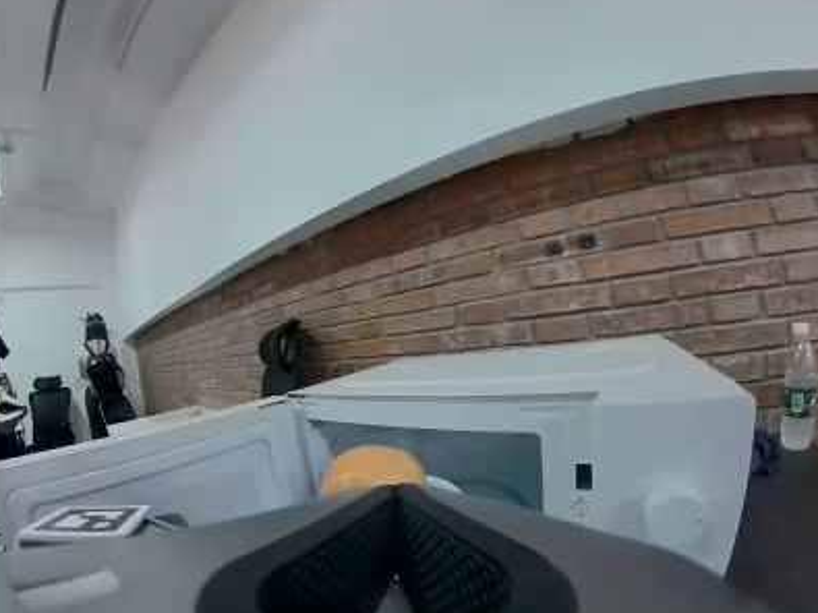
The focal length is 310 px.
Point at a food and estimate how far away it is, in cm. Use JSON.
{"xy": [371, 473], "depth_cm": 24.0}
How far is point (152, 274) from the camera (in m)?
1.885
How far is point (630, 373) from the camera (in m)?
0.211
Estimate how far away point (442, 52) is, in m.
0.569
